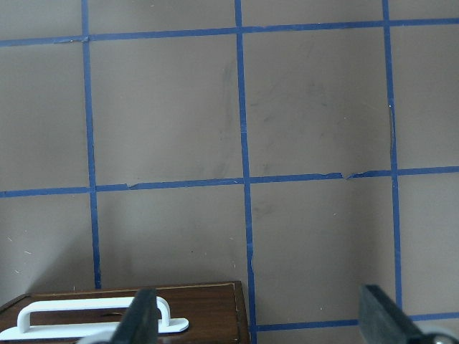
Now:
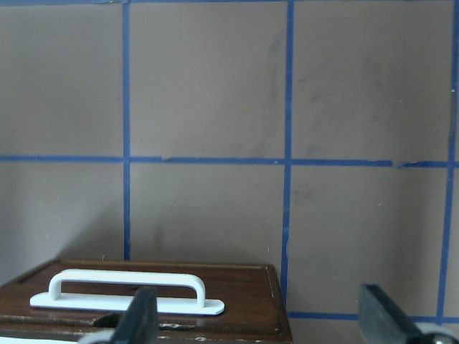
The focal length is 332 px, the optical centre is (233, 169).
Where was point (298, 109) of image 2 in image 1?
[252, 131]
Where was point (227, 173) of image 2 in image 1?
[190, 195]
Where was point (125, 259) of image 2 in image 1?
[96, 289]
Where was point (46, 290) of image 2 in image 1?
[16, 324]
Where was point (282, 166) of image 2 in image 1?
[242, 185]
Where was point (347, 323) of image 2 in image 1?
[315, 331]
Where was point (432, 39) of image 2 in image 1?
[367, 61]
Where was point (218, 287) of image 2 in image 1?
[184, 306]
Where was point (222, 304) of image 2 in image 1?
[187, 321]
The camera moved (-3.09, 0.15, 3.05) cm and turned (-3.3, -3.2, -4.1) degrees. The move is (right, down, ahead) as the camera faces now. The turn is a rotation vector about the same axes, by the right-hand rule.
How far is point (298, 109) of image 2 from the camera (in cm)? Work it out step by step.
In image 1: (252, 131)
Lens distortion: small
Without the rotation = (252, 131) rotated by (3.3, 3.2, 4.1) degrees = (274, 113)
Shift in x = 274 - 298 = -24 px
Pixels from centre = 274 - 233 = 41 px
Depth = (focal length × move right - pixels from centre × move ahead) / shift = (332 × (-3.09) - 41 × 3.05) / (-24) = (-1025.88 - 125.05) / (-24) = -1150.93 / (-24) = 48.0 cm
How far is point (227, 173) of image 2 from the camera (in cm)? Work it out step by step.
In image 1: (190, 195)
Lens distortion: small
Without the rotation = (190, 195) rotated by (3.3, 3.2, 4.1) degrees = (208, 173)
Shift in x = 208 - 227 = -19 px
Pixels from centre = 208 - 233 = -25 px
Depth = (focal length × move right - pixels from centre × move ahead) / shift = (332 × (-3.09) - (-25) × 3.05) / (-19) = (-1025.88 - (-76.25)) / (-19) = -949.63 / (-19) = 50.0 cm
